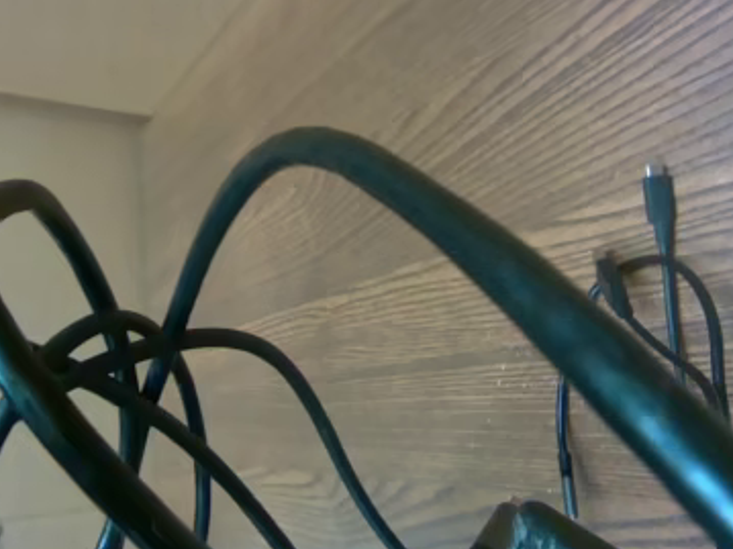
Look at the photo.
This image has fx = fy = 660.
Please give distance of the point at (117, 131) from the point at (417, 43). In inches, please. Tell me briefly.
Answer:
Best guess: 28.0 inches.
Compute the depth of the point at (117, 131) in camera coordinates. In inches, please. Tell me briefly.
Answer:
It's about 42.2 inches away.
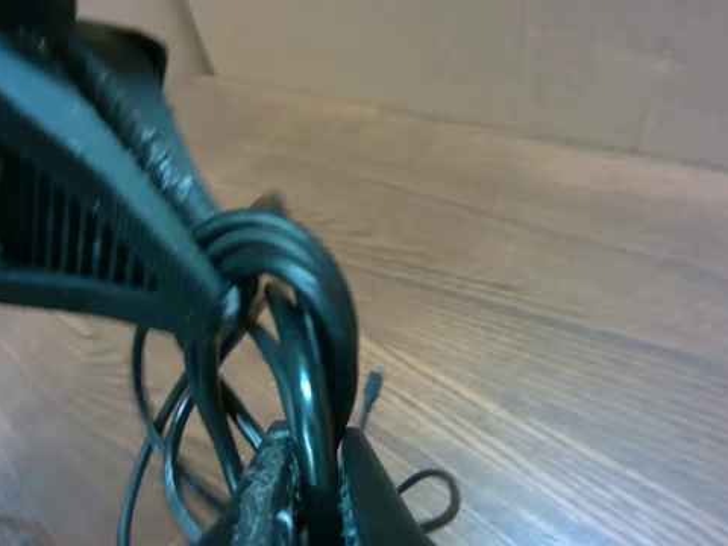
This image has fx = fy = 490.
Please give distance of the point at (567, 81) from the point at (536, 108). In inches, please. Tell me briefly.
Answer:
Best guess: 2.1 inches.
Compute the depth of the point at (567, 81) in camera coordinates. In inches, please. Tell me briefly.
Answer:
It's about 23.6 inches away.
